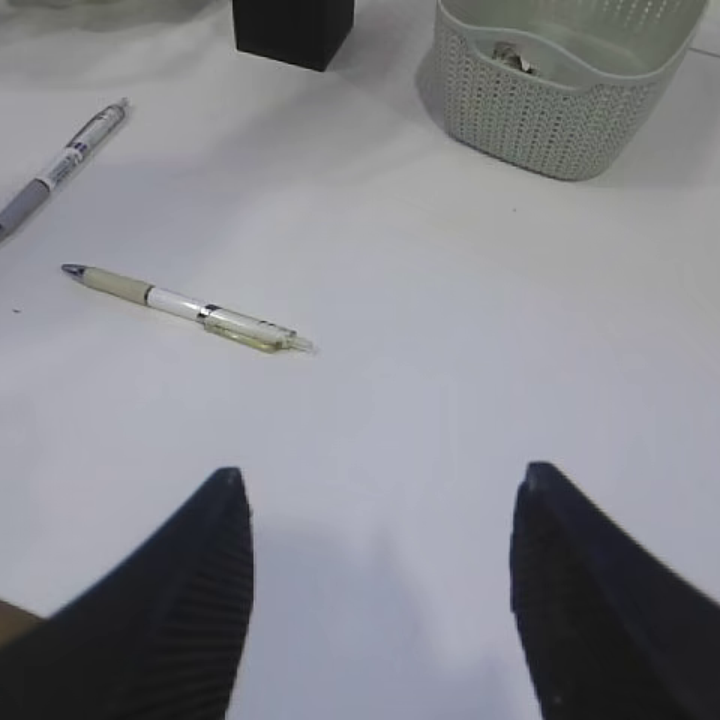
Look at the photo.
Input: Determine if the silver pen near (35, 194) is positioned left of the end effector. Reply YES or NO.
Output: YES.
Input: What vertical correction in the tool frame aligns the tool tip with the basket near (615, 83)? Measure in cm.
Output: 2.8 cm up.
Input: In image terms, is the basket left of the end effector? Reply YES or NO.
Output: NO.
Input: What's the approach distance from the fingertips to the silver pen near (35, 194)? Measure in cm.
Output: That'd be 34.7 cm.
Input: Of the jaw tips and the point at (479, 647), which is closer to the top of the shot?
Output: The jaw tips are nearer the top of the shot than the point at (479, 647).
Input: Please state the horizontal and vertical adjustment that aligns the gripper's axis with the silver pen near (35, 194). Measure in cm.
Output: It's 20.1 cm left and 3.6 cm down.
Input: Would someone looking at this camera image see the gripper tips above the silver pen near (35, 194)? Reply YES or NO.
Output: NO.
